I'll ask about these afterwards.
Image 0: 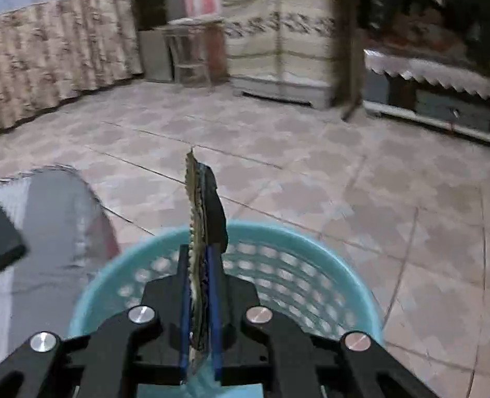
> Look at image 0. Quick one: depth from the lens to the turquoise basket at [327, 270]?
0.28 meters
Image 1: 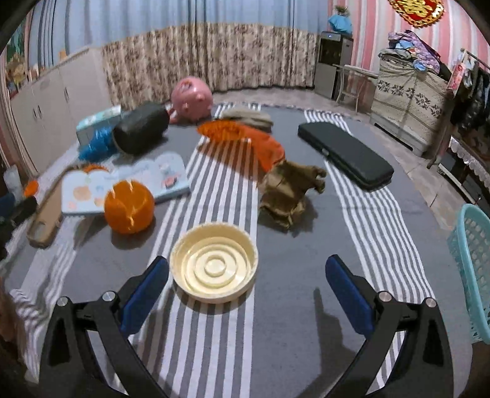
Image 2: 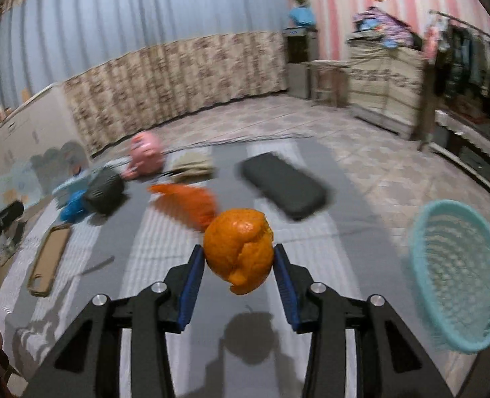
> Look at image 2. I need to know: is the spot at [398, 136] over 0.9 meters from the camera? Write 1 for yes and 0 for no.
1
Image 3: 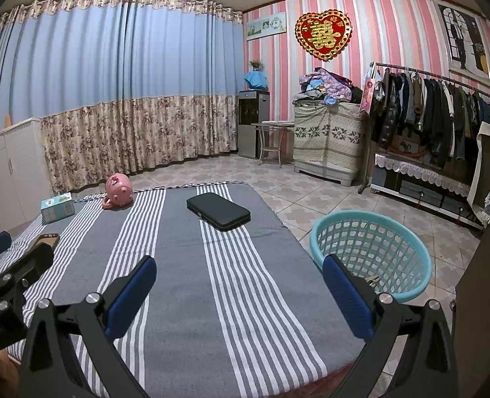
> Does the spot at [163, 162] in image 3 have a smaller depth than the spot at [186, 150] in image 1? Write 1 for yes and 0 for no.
0
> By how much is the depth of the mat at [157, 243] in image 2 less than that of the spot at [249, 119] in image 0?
1.58 meters
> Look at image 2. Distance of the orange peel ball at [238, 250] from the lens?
0.10 meters
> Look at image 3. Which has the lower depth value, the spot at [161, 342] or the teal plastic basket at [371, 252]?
the spot at [161, 342]
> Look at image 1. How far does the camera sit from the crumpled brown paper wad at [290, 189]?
0.16 meters
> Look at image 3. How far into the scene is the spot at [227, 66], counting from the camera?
2.63 meters
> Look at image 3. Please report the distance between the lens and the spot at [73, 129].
1.53 meters
